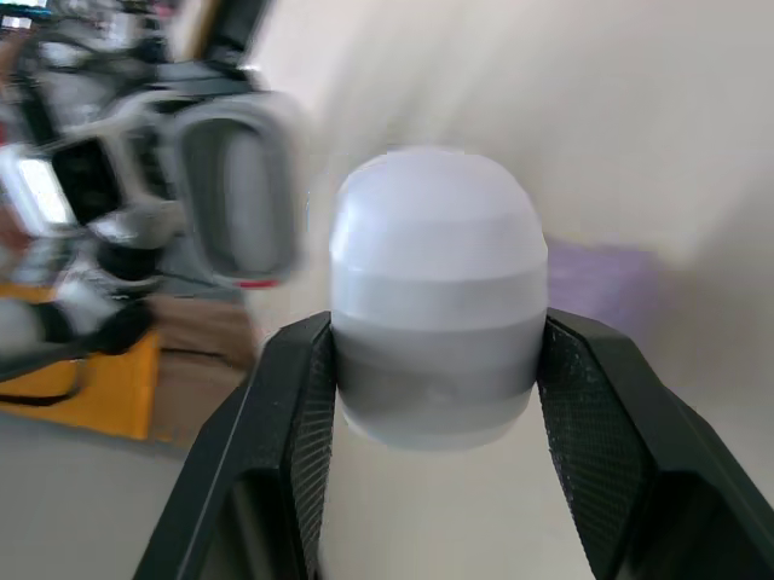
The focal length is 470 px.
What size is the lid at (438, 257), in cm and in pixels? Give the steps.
Actual span ≈ 5.7 cm
Edges: (438, 148), (438, 450)
Span in the image = 450 − 148 = 302 px
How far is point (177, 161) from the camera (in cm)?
14.7
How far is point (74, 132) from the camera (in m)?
0.23
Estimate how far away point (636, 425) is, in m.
0.06
